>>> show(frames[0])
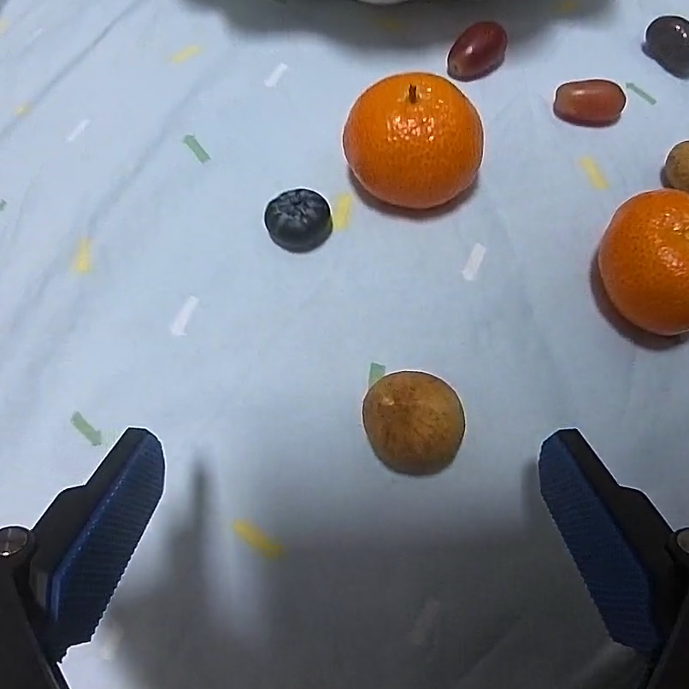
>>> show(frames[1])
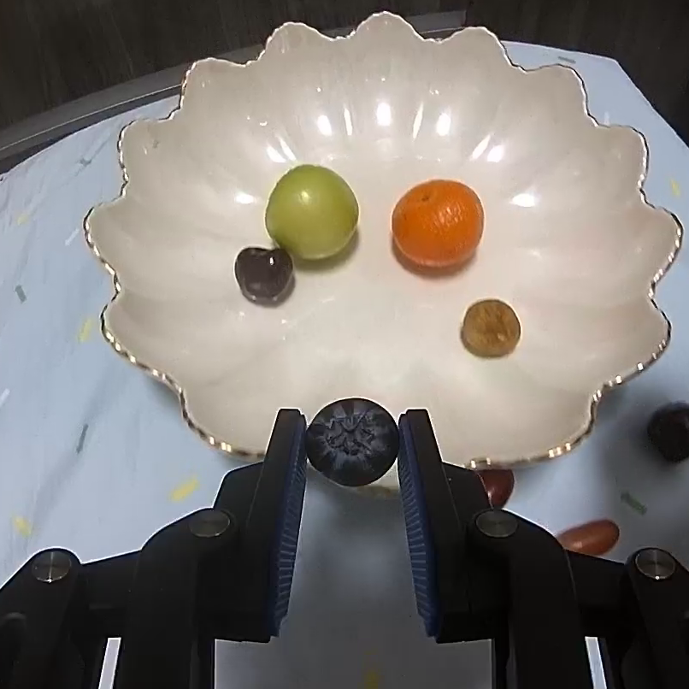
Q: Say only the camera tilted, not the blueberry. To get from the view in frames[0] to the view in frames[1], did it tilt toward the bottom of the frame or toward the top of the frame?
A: toward the top of the frame
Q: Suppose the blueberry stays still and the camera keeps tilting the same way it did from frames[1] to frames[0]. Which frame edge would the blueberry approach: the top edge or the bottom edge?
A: the top edge
